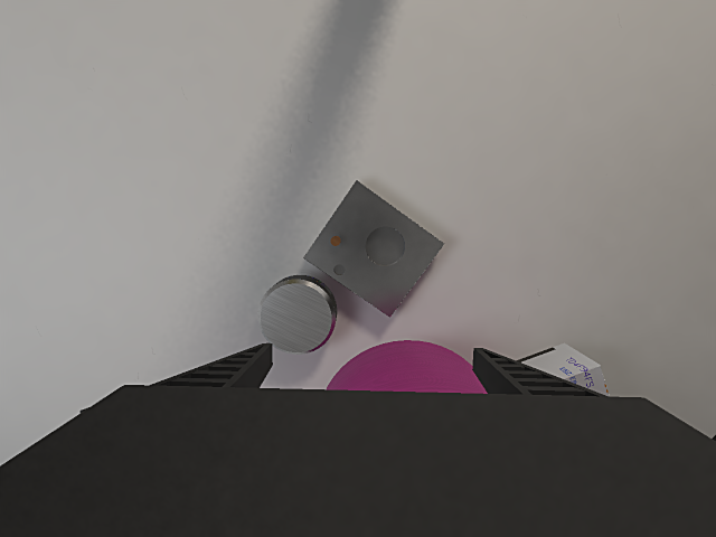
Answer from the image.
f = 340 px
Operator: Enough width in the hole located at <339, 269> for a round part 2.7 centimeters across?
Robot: no
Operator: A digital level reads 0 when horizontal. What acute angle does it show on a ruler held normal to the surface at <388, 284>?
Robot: 90 deg
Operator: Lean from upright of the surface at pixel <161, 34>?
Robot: 90 deg
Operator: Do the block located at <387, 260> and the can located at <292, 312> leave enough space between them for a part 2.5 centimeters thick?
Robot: no
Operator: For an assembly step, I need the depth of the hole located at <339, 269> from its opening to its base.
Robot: 0.6 centimeters
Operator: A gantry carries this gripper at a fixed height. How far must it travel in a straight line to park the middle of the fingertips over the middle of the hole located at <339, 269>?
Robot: 2.5 centimeters
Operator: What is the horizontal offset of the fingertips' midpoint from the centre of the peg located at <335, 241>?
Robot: 4.4 centimeters
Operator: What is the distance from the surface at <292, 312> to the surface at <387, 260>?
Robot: 11.9 centimeters
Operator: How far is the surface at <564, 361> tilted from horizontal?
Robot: 90 deg
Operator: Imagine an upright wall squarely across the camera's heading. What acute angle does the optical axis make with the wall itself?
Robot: 9 deg
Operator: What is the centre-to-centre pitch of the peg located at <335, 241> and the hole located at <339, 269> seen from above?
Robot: 3.2 centimeters
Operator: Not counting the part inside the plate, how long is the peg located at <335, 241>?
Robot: 0.7 centimeters
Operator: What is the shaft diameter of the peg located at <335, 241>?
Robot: 1.1 centimeters
